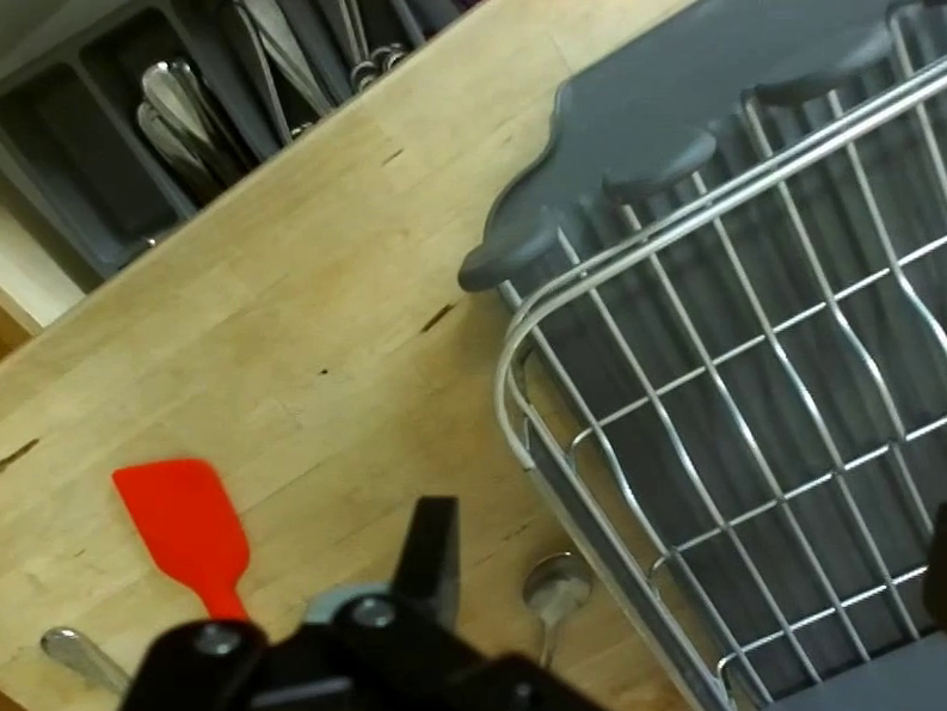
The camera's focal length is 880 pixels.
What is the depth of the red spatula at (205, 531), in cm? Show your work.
Actual size ≈ 5.7 cm
Edge pixels: (152, 558), (237, 516)
Size in the image = sqrt((237 - 152)^2 + (558 - 516)^2) = 95 px
Distance = focal length * actual size / size in the image = 880 * 5.7 / 95 = 52.8 cm
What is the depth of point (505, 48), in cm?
38.8
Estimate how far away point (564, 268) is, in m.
0.379
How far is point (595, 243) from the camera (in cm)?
37.5
